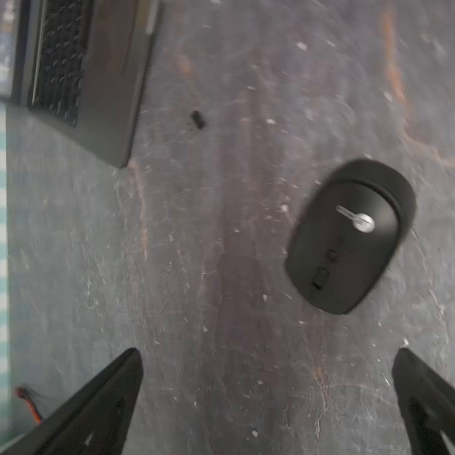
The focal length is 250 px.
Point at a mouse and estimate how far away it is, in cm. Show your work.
Location: (341, 261)
Opposite edges: (306, 300), (389, 166)
Size in the image = √((389 − 306)² + (300 − 166)²) = 158 px
Real size ≈ 9.8 cm
Depth = focal length × real size / size in the image = 250 × 9.8 / 158 = 15.5 cm
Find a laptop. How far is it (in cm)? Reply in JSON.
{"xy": [53, 55], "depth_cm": 31.4}
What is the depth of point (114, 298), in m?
0.297
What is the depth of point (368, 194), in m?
0.150
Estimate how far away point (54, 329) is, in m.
0.370
